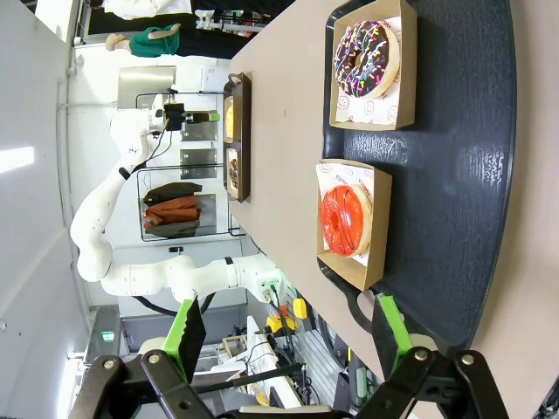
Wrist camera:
### Please give distance of point [299, 267] from the red donut at [345, 219].
~267 mm

### For this image, determine the depth of point [88, 14].
~2925 mm

### Can you estimate how far point [457, 58] is from point [348, 207]?
~211 mm

### Check if point [457, 58] is closer to camera than the red donut at [345, 219]. (Y/N)
Y

### Point [299, 267] and point [306, 337]: which one is nearer to the camera?
point [299, 267]

### Please report the distance between the lens and point [162, 328].
~4405 mm

### Looking at this photo, is point [348, 207] or point [25, 185] farther from where the picture was taken?
point [25, 185]

### What is the true 3D distance from point [162, 328] to point [306, 337]?
~4135 mm

